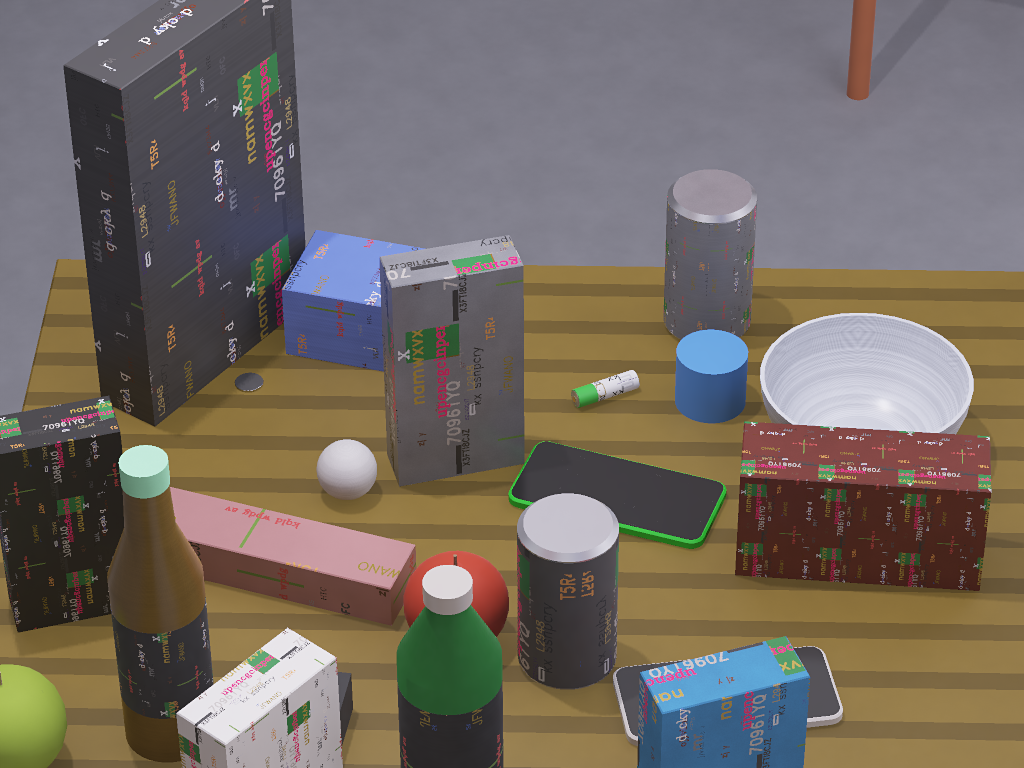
(1) what depth is the coin located at (248, 382) at
Solution: 2.35 meters
(2) Give the depth of the box located at (863, 506) relative to the camera.
Solution: 2.13 meters
(3) Give me the range from the camera to the spot at pixel (651, 657).
Solution: 2.12 meters
